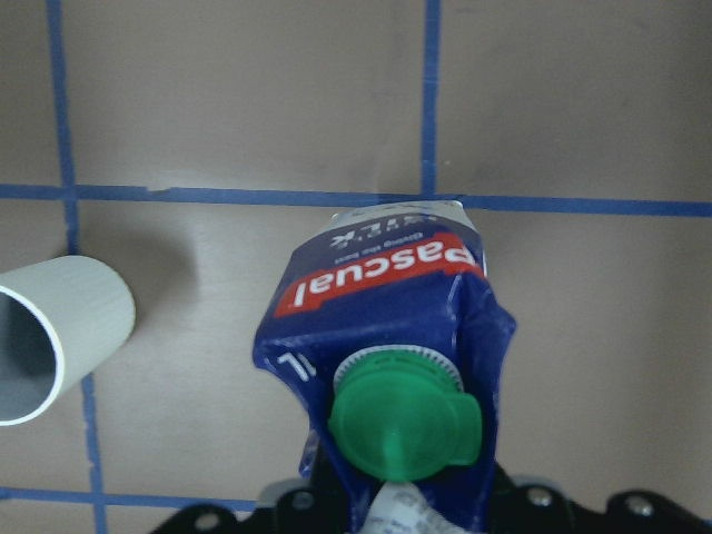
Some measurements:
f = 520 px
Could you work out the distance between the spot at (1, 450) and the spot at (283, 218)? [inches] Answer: 11.4 inches.
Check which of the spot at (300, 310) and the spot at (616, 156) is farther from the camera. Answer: The spot at (616, 156).
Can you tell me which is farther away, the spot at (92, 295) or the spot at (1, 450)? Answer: The spot at (1, 450).
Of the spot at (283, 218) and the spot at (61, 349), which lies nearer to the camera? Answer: The spot at (61, 349).
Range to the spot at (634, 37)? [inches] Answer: 12.7 inches.
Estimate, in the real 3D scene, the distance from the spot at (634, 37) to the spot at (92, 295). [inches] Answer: 14.8 inches.
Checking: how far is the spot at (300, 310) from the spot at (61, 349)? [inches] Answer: 8.1 inches.
